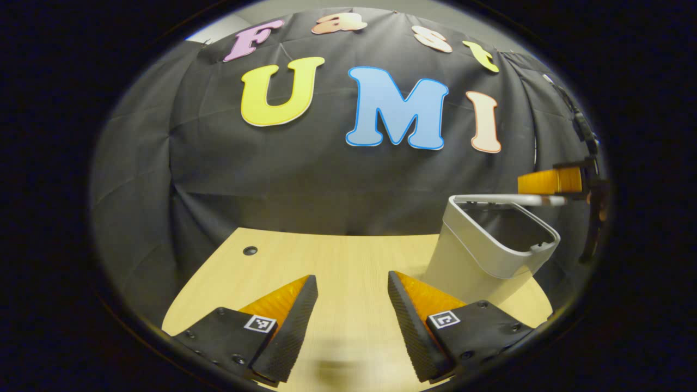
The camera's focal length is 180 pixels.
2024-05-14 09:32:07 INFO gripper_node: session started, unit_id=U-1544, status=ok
I need to know which of the spot at pixel <399, 285> and the spot at pixel <421, 106> is farther from the camera.
The spot at pixel <421, 106>

Is the spot at pixel <355, 328> or the spot at pixel <303, 91> the nearer one?
The spot at pixel <355, 328>

does the camera sit more than 500 millimetres from the bin at <490, 250>
Answer yes or no.
No

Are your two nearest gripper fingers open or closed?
They are open, with a gap between them.

Tell me how far into the scene the spot at pixel <397, 166> sits, measured from the camera. Use mm.
About 721 millimetres

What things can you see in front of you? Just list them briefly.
Table, bin, black curtain, colourful letters, gripper fingers

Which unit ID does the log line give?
The log line gives the unit ID as U-1544.

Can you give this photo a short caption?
Robot gripper at a wooden table

